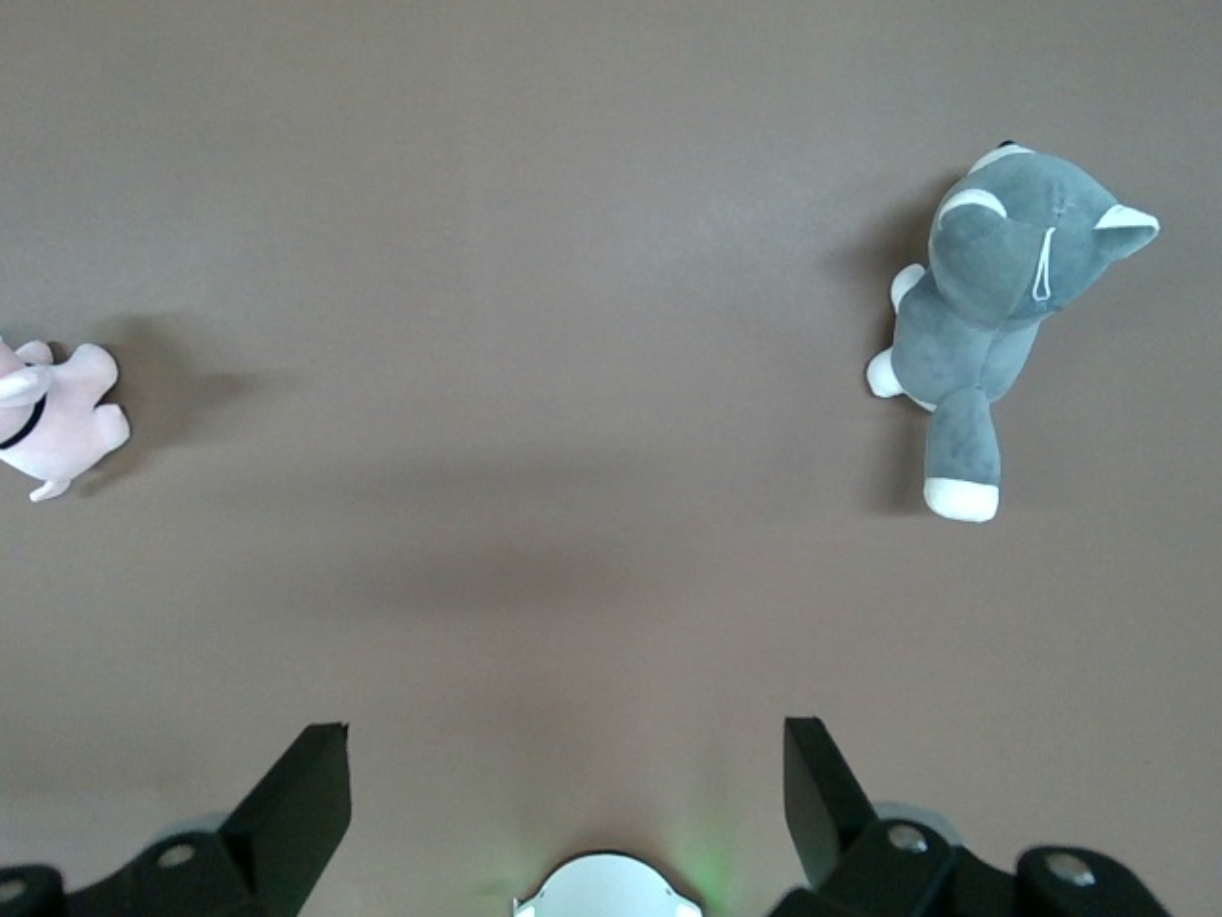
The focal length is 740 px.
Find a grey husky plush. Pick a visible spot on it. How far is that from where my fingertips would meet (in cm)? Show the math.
Where the fingertips would meet: at (566, 730), depth ≈ 16.4 cm
Grey husky plush: at (997, 287), depth ≈ 49.3 cm
Forward = object depth - fingertip depth = 49.3 - 16.4 = 32.9 cm
Right of the fingertips ≈ 26.7 cm
Down from the fingertips ≈ -17.7 cm
Total distance = sqrt(forward^2 + right^2 + down^2) = sqrt(32.9^2 + 26.7^2 + (-17.7)^2) = 45.9 cm
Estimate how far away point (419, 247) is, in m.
0.635
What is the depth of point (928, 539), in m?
0.664
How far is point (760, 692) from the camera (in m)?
0.698
